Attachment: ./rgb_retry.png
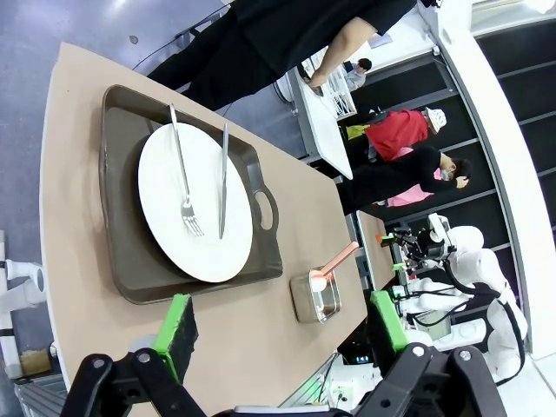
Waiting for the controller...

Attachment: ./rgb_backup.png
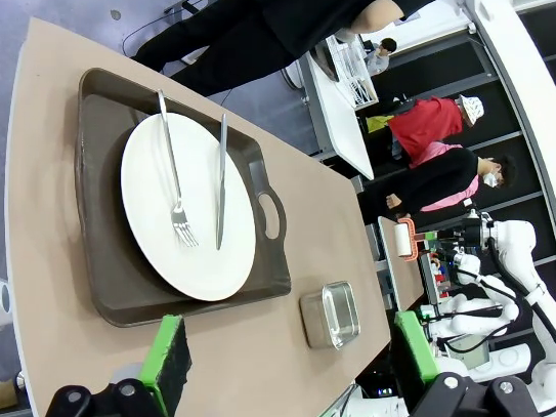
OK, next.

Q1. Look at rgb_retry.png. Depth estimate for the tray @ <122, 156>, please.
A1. Approximately 0.382m.

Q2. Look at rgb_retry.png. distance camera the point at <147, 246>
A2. About 0.383m.

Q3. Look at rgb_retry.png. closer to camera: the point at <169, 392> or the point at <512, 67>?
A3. The point at <169, 392> is in front.

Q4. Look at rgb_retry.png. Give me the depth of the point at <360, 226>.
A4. It's roughly 2.225m from the lens.

